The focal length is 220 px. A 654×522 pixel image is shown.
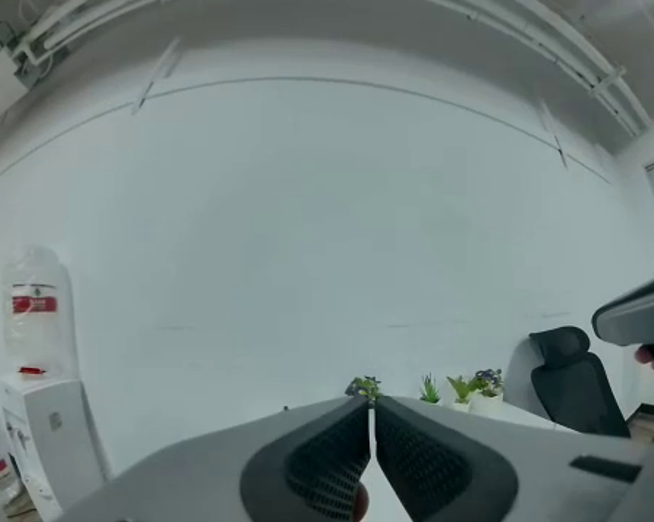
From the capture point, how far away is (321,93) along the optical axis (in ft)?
3.062

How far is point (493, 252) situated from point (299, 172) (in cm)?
83.8

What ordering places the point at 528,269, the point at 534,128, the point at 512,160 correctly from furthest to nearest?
1. the point at 534,128
2. the point at 512,160
3. the point at 528,269

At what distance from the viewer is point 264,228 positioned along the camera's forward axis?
2.516 ft

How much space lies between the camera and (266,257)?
2.436ft

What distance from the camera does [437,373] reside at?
648 millimetres

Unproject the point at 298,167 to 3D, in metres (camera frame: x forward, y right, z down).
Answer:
(0.826, -0.113, -0.349)

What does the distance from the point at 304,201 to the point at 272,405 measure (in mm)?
692

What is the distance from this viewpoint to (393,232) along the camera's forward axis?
772 millimetres

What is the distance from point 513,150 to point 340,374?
143.2 cm

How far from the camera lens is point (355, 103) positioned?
0.923 meters

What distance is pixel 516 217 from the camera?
0.811 m

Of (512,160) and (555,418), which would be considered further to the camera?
(512,160)

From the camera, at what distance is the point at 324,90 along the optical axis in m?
0.939

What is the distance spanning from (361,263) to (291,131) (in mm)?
617

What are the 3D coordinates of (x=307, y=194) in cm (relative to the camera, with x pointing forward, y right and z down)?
(80.0, -7.4, -23.9)

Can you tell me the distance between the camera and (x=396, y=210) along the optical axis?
794 millimetres

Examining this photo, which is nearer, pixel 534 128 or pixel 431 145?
pixel 431 145

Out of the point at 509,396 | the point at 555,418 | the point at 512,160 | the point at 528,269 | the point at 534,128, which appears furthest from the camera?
the point at 534,128

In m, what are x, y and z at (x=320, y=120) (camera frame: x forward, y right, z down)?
(0.888, -0.044, -0.594)

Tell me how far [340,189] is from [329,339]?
1.732ft

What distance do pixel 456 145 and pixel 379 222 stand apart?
0.597m

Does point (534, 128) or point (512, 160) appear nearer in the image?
point (512, 160)
